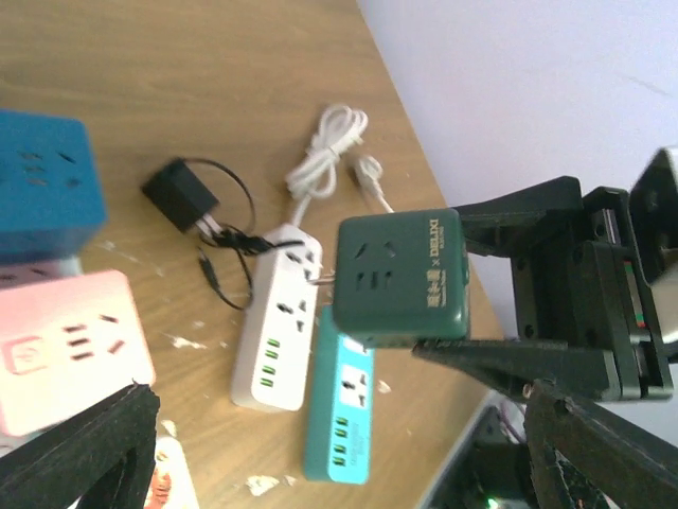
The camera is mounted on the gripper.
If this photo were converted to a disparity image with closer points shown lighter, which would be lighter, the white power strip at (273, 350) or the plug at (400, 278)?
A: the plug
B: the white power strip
A
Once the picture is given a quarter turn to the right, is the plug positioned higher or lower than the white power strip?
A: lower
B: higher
A
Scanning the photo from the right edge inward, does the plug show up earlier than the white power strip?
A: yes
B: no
A
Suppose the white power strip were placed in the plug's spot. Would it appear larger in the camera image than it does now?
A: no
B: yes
B
